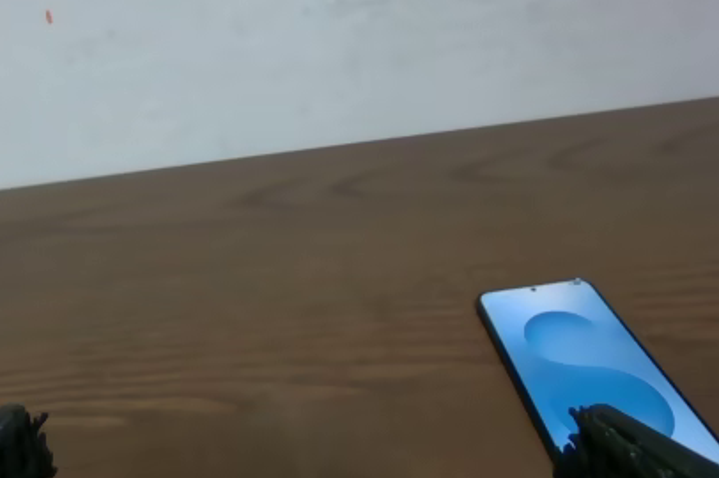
- Given the gripper's current pointing direction, how far ahead of the fingertips is the phone?
- 17.8 cm.
- Tell me the sideways distance I'd have to cover to line up with the phone.
- Right 15.2 cm.
